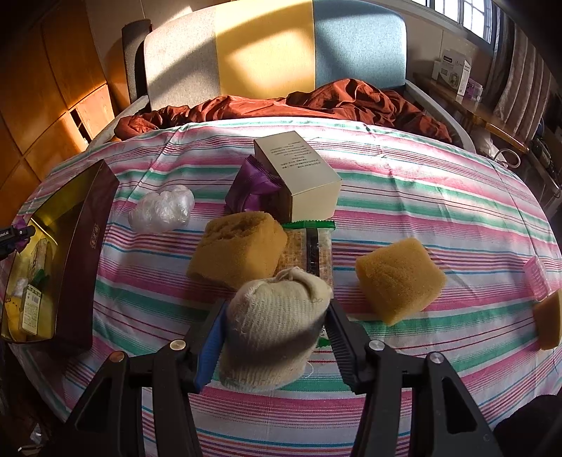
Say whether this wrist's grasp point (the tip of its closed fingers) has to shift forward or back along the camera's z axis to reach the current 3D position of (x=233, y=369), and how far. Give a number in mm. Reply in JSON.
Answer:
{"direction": "back", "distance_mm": 37}

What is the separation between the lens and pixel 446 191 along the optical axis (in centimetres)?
23.2

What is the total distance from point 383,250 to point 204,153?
270mm

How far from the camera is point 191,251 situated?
199 millimetres

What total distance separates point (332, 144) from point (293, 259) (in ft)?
0.689

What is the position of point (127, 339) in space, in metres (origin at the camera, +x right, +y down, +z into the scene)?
(-0.137, 0.086, 0.150)

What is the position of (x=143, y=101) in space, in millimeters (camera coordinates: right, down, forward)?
(-612, -661, 686)

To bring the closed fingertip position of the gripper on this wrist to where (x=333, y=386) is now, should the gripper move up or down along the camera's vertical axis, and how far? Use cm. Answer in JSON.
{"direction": "down", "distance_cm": 6.7}

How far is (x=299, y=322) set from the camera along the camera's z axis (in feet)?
0.306

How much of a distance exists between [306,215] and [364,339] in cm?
13.4

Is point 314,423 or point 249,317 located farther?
point 314,423

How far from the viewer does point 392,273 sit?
5.67 inches

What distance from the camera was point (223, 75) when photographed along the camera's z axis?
64.4 centimetres

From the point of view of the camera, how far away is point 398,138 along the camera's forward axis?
0.976ft

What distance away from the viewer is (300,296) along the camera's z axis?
0.097 metres

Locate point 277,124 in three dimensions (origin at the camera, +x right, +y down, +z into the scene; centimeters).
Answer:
(0.2, -20.4, 32.2)

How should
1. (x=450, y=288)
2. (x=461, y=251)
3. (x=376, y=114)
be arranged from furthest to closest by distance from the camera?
(x=376, y=114) → (x=461, y=251) → (x=450, y=288)

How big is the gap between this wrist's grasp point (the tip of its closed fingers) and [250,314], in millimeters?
40

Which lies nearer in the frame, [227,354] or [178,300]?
[227,354]

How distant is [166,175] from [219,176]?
99mm

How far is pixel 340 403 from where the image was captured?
0.123 meters

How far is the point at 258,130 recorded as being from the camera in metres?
0.312

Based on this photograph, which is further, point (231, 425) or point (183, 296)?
point (183, 296)

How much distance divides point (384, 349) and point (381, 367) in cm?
1.1

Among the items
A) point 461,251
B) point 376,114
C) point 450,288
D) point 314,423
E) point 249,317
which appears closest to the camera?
point 249,317

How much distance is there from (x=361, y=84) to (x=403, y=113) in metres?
0.147

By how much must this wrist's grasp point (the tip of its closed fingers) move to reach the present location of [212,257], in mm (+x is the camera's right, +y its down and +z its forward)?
(-48, -28, 24)
